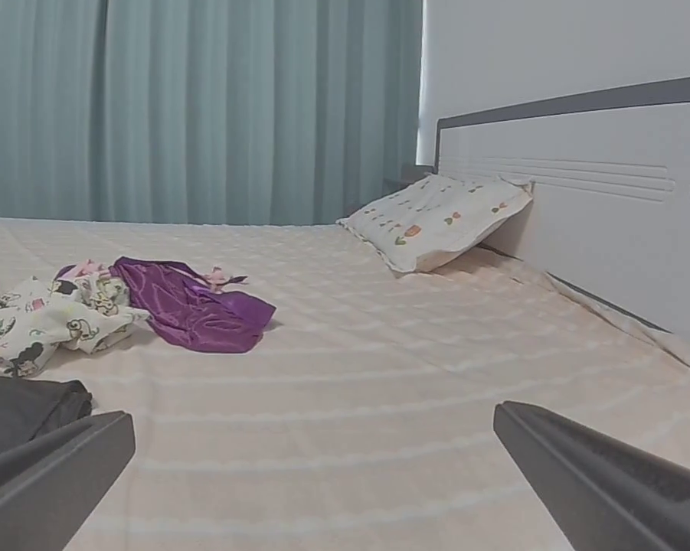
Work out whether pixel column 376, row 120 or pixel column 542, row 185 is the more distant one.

Pixel column 376, row 120

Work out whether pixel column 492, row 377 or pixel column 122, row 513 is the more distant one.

Pixel column 492, row 377

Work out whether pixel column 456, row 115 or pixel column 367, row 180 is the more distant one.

Pixel column 367, row 180

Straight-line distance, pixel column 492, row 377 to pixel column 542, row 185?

608 mm

